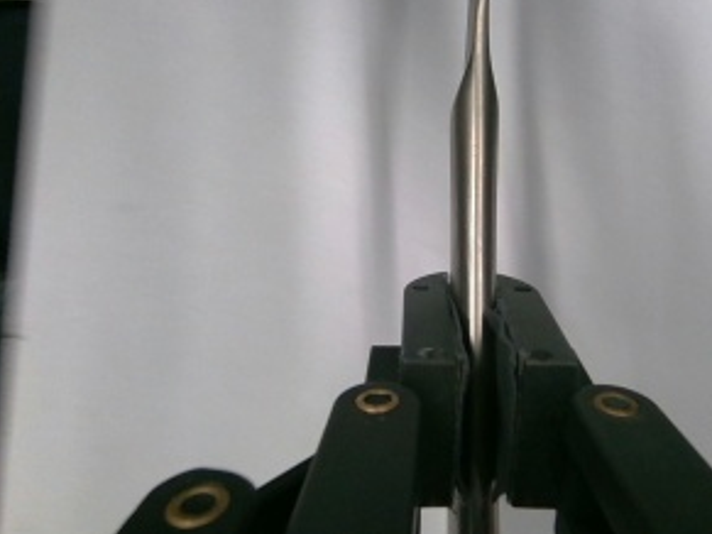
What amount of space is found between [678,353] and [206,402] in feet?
0.41

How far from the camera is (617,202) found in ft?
0.48

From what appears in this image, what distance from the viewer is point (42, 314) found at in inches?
6.15

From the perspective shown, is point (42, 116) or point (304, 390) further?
point (42, 116)

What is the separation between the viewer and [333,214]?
0.510 ft

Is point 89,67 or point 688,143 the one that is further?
point 89,67

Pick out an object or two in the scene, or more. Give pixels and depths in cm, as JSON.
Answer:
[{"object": "slim metal utensil handle", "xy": [473, 140], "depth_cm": 9.2}]

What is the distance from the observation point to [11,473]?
0.14 m

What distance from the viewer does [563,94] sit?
6.24 inches

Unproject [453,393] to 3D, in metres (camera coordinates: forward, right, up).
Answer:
(0.075, 0.014, -0.018)

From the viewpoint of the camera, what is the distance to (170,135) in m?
0.17

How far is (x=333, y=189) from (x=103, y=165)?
0.07 m

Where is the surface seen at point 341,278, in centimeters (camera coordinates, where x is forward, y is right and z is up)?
(15.0, -0.4, -0.3)

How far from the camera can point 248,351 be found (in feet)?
0.48

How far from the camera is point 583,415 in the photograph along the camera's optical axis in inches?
2.54

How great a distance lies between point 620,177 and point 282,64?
10.9cm

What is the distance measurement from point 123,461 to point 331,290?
0.07 m
